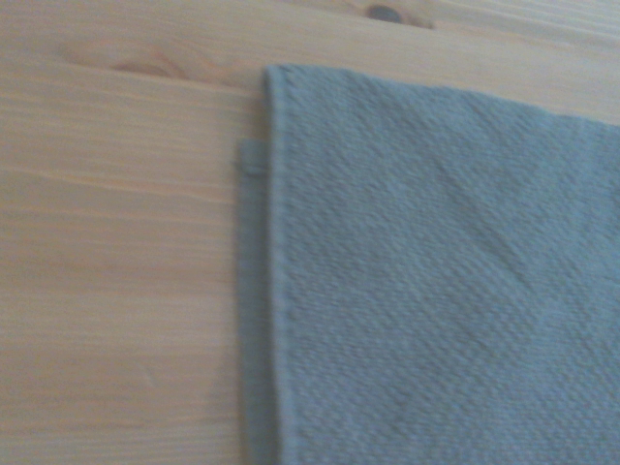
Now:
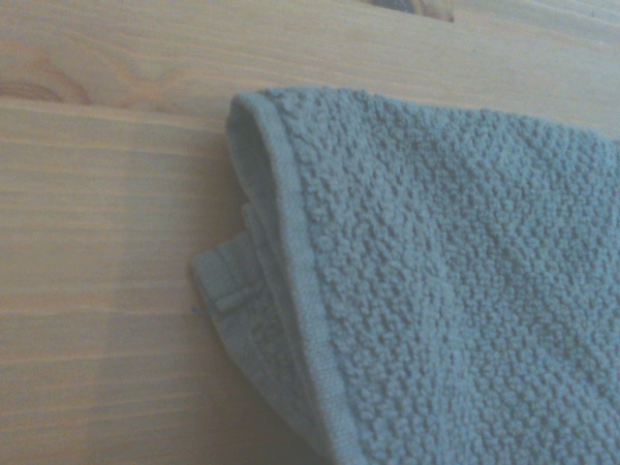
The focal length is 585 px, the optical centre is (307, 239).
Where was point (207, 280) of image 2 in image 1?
[246, 181]
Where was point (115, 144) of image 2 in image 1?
[198, 103]
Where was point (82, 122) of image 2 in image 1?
[181, 89]
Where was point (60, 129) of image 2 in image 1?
[168, 93]
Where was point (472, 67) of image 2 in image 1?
[446, 60]
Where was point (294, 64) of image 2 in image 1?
[313, 57]
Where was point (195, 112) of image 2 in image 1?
[246, 86]
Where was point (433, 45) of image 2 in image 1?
[416, 45]
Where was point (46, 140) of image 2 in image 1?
[161, 99]
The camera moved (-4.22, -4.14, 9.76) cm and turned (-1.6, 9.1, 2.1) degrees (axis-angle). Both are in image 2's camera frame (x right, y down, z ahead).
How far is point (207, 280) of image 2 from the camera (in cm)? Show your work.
Match in image 1: (246, 181)
Lens distortion: small
Corrected for the turn = (246, 181) rotated by (1.6, -9.1, -2.1) degrees = (147, 167)
Shift in y = 167 - 280 = -113 px
Pixels from centre = 167 - 239 = -72 px
Depth = (focal length * move down - pixels from centre * move ahead) / shift = (585 * (-4.14) - (-72) * 9.76) / (-113) = (-2421.9 - (-702.72)) / (-113) = -1719.18 / (-113) = 15.2 cm
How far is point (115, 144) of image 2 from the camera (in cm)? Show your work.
Match in image 1: (198, 103)
Lens distortion: small
Corrected for the turn = (198, 103) rotated by (1.6, -9.1, -2.1) degrees = (91, 85)
Shift in y = 85 - 144 = -59 px
Pixels from centre = 85 - 239 = -154 px
Depth = (focal length * move down - pixels from centre * move ahead) / shift = (585 * (-4.14) - (-154) * 9.76) / (-59) = (-2421.9 - (-1503.04)) / (-59) = -918.86 / (-59) = 15.6 cm
